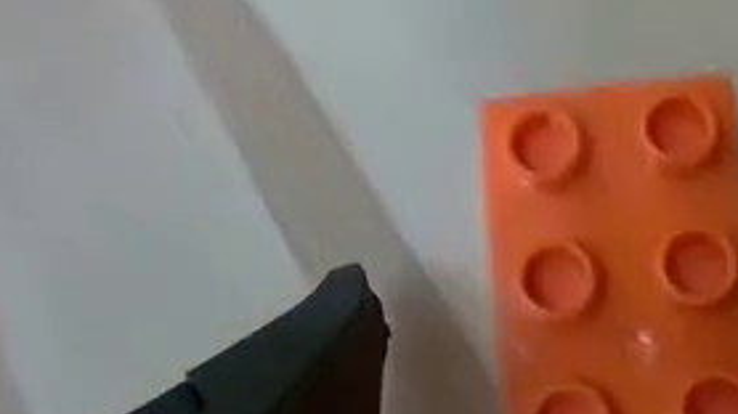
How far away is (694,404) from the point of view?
0.288 feet

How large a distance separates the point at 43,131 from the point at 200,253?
34mm

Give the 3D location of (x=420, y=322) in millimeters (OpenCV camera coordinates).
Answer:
(8, 16, 124)

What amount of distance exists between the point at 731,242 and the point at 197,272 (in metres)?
0.078

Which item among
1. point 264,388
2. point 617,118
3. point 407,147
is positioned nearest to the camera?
point 264,388

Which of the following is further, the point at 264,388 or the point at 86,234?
the point at 86,234

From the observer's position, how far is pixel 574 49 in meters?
0.127

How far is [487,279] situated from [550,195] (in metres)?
0.029

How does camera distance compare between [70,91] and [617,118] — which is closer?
[617,118]

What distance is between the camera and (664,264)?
0.296 ft

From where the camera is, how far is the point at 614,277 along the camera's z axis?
3.67 inches

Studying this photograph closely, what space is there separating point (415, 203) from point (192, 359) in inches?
1.54

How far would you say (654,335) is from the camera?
91 millimetres

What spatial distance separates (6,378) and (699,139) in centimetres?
10.5

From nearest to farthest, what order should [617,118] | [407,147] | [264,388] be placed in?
[264,388] < [617,118] < [407,147]

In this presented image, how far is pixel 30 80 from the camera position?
0.487ft

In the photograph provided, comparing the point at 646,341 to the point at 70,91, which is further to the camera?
the point at 70,91

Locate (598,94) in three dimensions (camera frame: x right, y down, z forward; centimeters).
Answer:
(2.7, -1.3, 9.7)

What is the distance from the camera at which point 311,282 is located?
0.129m

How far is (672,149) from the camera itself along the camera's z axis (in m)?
0.095

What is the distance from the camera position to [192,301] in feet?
0.437

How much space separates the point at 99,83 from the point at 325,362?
81 mm

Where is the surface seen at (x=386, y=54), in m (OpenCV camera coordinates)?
(0.003, -0.024, 0.135)
